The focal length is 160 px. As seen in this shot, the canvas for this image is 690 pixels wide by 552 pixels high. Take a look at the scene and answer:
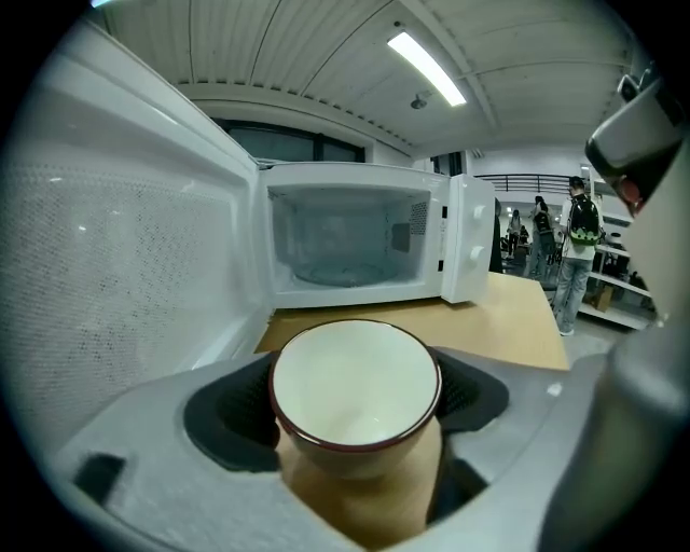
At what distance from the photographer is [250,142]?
176.4 cm

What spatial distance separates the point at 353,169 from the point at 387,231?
288 mm

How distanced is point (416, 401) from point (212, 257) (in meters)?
0.183

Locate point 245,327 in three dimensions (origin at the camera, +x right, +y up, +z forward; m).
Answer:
(-0.116, -0.060, 0.162)

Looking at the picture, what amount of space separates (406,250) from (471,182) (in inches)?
7.79

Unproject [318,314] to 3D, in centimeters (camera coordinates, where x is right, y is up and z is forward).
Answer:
(-5.1, -6.9, 27.7)

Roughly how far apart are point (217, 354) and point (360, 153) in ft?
11.733

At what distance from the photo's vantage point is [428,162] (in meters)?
3.399

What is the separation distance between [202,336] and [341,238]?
1.463 feet

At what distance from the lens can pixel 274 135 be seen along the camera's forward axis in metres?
1.913

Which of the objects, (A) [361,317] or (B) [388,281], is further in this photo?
(B) [388,281]

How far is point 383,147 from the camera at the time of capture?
2608 millimetres

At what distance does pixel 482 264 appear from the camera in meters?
0.267

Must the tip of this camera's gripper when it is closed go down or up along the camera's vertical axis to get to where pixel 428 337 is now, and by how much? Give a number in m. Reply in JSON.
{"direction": "down", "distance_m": 0.039}

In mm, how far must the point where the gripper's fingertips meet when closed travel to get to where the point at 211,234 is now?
159

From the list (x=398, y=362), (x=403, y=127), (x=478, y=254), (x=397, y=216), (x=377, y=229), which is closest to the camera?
(x=398, y=362)

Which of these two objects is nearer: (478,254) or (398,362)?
(398,362)

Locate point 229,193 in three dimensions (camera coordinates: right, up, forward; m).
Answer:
(-0.125, 0.086, 0.139)

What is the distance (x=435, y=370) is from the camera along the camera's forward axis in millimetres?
70

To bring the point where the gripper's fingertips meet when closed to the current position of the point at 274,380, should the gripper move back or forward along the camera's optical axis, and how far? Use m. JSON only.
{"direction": "back", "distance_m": 0.039}

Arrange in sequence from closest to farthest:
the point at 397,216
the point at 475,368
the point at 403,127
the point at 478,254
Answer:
the point at 475,368, the point at 478,254, the point at 397,216, the point at 403,127

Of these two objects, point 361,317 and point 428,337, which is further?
point 361,317

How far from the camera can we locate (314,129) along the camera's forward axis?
82.03 inches

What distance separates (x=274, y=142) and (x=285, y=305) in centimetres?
284.1

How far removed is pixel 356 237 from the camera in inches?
19.95

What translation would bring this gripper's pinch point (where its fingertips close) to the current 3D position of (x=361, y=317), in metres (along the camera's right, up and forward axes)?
(0.016, -0.020, 0.161)

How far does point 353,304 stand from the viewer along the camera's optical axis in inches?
11.26
